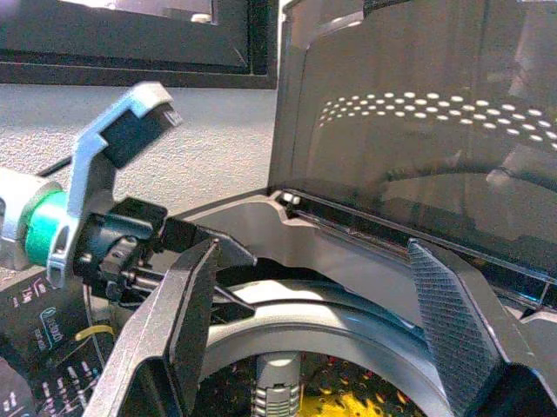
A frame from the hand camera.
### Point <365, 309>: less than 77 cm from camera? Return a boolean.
true

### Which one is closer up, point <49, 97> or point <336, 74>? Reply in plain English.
The nearer one is point <336, 74>.

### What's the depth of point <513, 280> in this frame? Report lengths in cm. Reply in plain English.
Estimated at 31 cm.

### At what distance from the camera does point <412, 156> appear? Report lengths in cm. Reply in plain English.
About 39 cm from the camera.

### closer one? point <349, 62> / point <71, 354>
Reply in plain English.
The closer one is point <71, 354>.

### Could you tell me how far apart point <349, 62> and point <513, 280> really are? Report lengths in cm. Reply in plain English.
About 28 cm.

